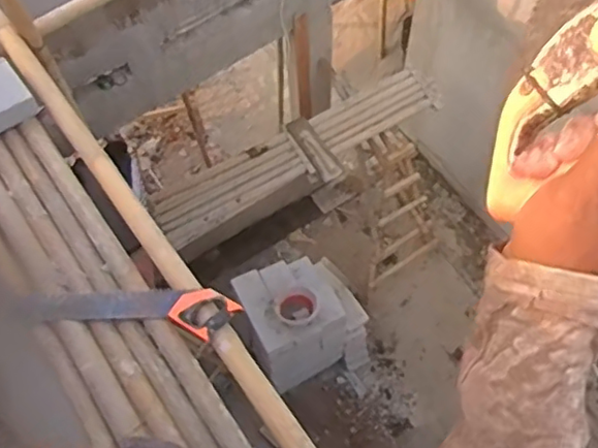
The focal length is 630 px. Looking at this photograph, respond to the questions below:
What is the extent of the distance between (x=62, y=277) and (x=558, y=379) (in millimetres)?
1482

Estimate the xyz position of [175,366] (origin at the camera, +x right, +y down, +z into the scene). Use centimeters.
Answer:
(-28.7, 33.1, 146.3)

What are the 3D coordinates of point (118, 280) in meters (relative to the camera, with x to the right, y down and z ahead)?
(-0.454, 0.141, 1.585)

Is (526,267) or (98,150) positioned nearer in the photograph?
(526,267)

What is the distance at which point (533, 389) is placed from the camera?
0.32 m

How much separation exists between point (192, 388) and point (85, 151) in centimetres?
70.9

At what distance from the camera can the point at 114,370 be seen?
1456 millimetres

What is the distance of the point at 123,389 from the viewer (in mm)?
1445

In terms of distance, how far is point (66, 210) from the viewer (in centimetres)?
166.8

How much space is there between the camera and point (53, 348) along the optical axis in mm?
1456

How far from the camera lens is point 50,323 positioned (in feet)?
4.83

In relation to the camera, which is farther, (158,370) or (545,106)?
(158,370)

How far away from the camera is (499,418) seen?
326 millimetres

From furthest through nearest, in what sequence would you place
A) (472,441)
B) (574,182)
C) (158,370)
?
1. (158,370)
2. (472,441)
3. (574,182)

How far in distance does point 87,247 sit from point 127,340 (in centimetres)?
29.6

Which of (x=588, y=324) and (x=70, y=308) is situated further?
(x=70, y=308)

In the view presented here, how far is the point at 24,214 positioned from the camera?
166.9 cm

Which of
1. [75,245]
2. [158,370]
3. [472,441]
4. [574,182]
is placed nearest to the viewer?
[574,182]

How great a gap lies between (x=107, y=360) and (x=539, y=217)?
1.32 meters

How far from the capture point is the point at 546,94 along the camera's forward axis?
364 millimetres

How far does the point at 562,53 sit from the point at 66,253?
148.2 centimetres

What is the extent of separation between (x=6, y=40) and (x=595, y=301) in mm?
1931

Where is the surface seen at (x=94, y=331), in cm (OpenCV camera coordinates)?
(-47.9, 25.3, 147.9)
